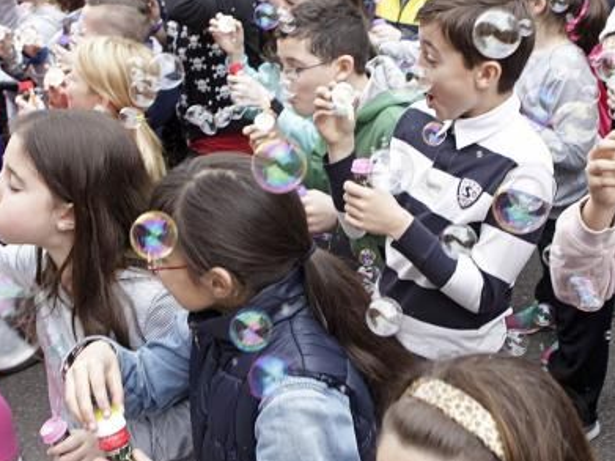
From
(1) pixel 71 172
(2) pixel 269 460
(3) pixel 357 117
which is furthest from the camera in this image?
(3) pixel 357 117

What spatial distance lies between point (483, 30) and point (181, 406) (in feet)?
4.01

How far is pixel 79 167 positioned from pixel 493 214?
1048 millimetres

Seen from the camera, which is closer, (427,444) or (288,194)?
(427,444)

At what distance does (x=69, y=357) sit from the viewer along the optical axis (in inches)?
91.5

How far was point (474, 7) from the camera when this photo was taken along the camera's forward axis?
2624 millimetres

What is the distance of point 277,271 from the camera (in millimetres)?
1971

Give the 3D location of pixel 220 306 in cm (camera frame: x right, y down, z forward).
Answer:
(-17, 14, 198)

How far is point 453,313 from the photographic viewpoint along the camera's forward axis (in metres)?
2.69

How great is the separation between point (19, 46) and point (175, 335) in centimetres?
275

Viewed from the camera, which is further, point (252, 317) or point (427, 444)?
point (252, 317)

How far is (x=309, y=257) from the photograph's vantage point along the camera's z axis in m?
2.04

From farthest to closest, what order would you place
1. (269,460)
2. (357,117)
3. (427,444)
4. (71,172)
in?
(357,117) → (71,172) → (269,460) → (427,444)

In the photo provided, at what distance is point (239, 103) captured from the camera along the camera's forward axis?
12.3ft

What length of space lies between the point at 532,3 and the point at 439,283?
150 cm

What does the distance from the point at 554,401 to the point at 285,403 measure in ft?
1.67

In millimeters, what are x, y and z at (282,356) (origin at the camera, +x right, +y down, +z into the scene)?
(-47, 233, 1922)

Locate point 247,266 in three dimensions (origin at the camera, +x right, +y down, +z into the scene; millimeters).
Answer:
(-113, 66, 1931)

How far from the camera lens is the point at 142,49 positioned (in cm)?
359

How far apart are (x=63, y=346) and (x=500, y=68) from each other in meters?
1.35

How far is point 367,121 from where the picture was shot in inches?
123

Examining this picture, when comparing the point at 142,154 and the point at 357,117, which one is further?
the point at 357,117

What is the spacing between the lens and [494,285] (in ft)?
8.40
